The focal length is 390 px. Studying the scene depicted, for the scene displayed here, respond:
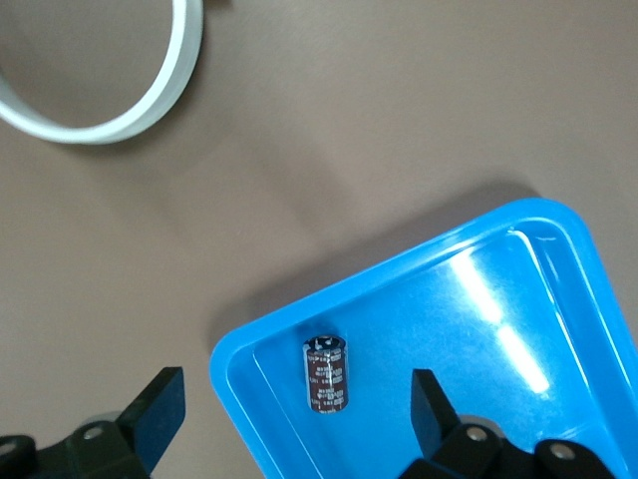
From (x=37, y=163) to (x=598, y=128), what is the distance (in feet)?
1.262

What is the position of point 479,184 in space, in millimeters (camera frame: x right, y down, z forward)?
(105, -40, 256)

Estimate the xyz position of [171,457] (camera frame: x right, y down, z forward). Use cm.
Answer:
(-12.4, 17.7, 31.7)

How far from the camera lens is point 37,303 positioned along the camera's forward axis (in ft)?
0.985

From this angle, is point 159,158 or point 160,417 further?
point 159,158

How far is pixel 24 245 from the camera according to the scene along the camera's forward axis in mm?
292

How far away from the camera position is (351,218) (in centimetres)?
26.7

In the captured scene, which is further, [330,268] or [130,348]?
[130,348]

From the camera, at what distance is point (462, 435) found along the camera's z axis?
0.342ft

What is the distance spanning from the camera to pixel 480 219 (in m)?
0.229

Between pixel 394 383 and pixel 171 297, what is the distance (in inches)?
7.01

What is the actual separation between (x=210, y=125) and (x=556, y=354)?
11.44 inches

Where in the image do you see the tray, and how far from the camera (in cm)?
(478, 329), 27.3 cm

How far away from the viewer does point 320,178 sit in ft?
0.866

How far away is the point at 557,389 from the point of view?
0.277 meters

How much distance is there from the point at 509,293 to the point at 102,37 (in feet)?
1.078

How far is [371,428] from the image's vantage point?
294mm

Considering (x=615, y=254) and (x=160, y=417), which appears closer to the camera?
(x=160, y=417)
